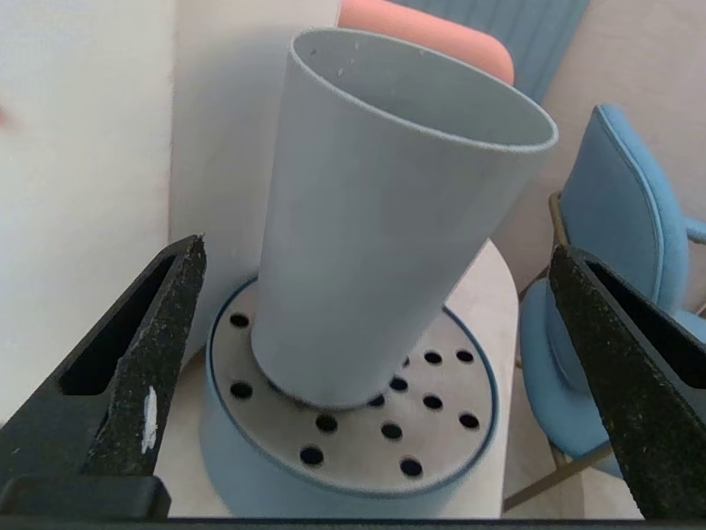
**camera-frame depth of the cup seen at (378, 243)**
The depth is 5.2in.

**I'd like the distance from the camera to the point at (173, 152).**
Estimated at 5.5in.

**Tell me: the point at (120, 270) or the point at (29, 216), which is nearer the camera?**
The nearer one is the point at (29, 216).

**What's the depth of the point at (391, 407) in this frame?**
Approximately 7.7in.

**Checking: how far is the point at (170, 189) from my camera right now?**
Around 5.8in.

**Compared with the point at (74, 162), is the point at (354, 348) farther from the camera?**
Yes.

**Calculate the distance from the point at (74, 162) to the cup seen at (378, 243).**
Best guess: 3.4in.

